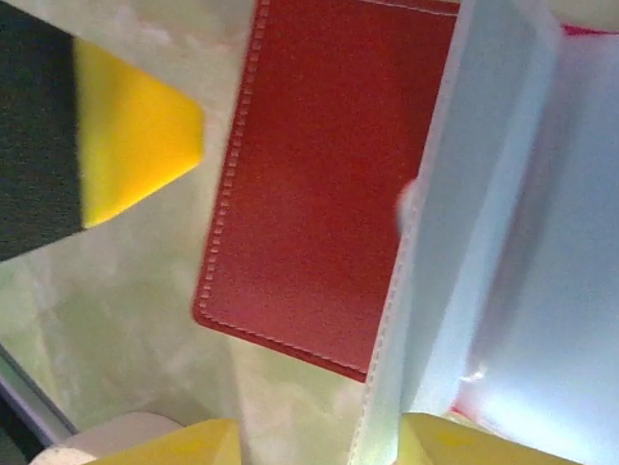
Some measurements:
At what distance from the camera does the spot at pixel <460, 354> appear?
12.1 cm.
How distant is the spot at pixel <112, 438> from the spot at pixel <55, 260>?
9.8 cm.
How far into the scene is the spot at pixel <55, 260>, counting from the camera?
24.5 cm.
